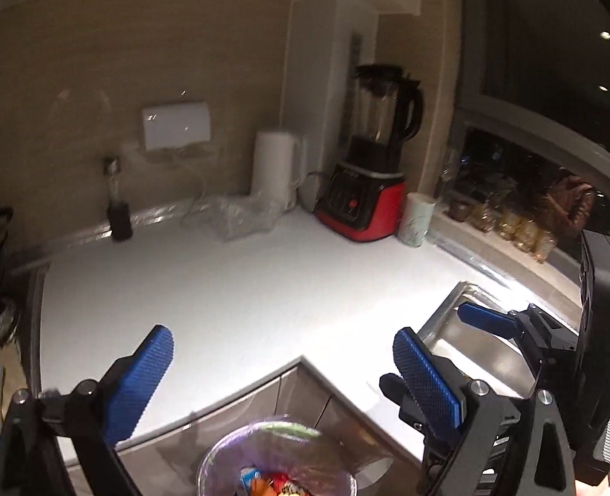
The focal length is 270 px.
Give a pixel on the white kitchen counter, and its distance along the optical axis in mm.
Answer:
(243, 296), 502 mm

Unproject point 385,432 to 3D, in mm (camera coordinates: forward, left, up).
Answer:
(300, -116, -250)

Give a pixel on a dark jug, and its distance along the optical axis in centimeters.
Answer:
(376, 117), 66.0 centimeters

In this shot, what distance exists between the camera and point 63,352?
296mm

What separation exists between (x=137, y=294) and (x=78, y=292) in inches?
5.95

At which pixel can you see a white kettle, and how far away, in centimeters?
[276,168], 76.1 centimeters

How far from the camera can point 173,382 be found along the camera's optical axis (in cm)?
32.0

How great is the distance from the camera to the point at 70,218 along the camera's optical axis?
0.524 meters

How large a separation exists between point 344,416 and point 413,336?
36.6cm

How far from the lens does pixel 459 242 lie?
73.3 centimetres

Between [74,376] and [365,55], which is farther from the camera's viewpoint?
[365,55]

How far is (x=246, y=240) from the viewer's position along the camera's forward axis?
0.676m

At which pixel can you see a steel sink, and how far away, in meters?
[464,345], 0.650 meters

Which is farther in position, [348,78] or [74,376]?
[348,78]

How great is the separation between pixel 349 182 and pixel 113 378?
2.325 ft

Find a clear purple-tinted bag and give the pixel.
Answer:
(276,484)

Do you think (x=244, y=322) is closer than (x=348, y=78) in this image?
Yes

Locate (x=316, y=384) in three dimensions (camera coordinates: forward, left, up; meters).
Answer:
(0.418, -0.022, -0.229)

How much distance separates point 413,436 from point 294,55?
999 millimetres

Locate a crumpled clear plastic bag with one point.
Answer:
[238,219]

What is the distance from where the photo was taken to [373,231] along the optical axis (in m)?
0.733

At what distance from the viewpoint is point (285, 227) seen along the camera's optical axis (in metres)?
0.766

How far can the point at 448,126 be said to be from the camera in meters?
0.757
